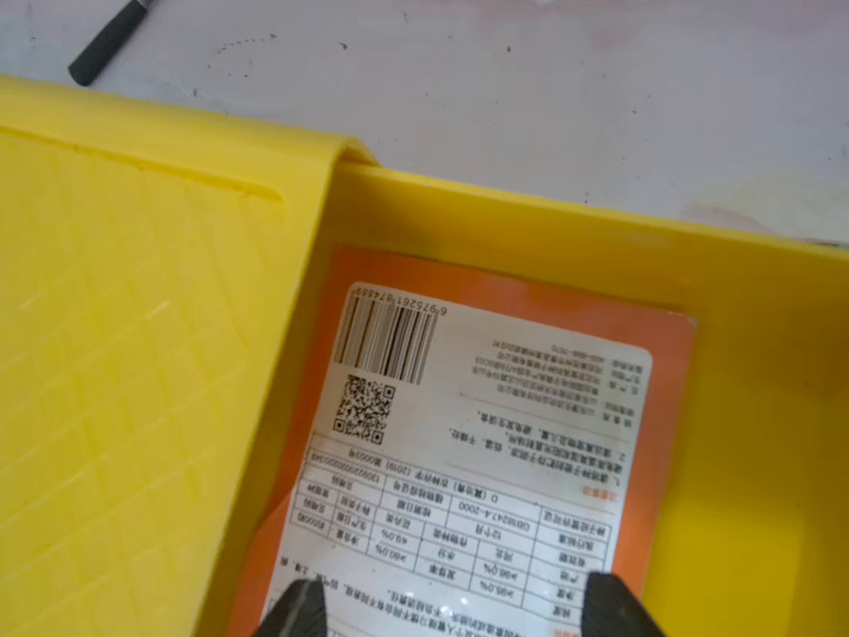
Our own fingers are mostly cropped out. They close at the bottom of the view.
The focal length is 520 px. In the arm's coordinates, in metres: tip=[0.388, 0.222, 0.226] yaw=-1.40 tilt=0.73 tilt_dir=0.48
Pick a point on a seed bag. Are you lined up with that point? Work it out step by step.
Seed bag: pixel (477, 496)
Where the gripper would land if it went straight down: (497, 551)
Error right in the image ≈ -0.005 m
Error up in the image ≈ 0.013 m
Image right, in the arm's axes = (cos(yaw), sin(yaw)) = (cos(-1.40), sin(-1.40)) = (0.170, -0.985)
Image up, in the arm's axes = (-sin(yaw), cos(yaw)) = (0.985, 0.170)
Move = error right × image right + error up × image up = -0.005 × (0.170, -0.985) + 0.013 × (0.985, 0.170) = (0.012, 0.007) m
New position = tip + move = (0.388, 0.222) + (0.012, 0.007) = (0.400, 0.229) m
Length of the move = √(0.012² + 0.007²) = 0.014 m
Lined up (within 0.02 m)? 0.014 < 0.02, so yes
